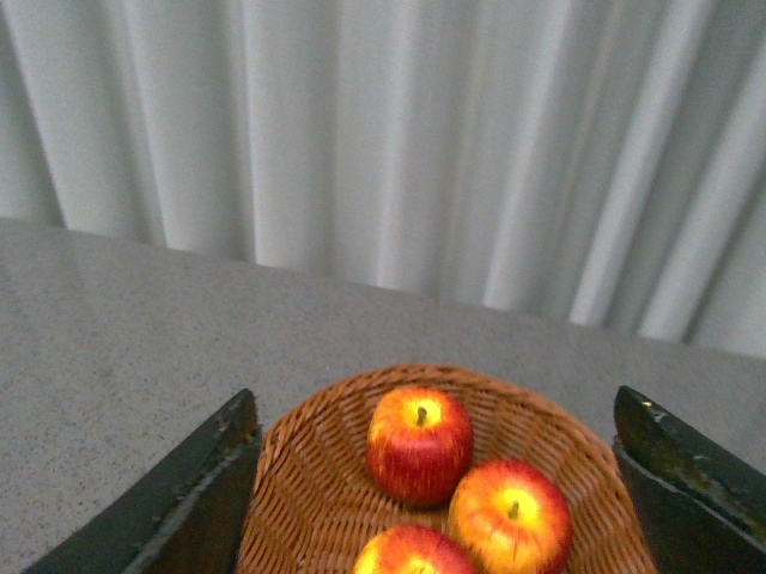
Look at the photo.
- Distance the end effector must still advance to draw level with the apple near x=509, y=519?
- 7.9 cm.
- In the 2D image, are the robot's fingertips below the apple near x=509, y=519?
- No.
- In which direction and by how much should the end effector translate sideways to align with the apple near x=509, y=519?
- 5.7 cm right.
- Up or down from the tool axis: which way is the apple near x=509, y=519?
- Down.
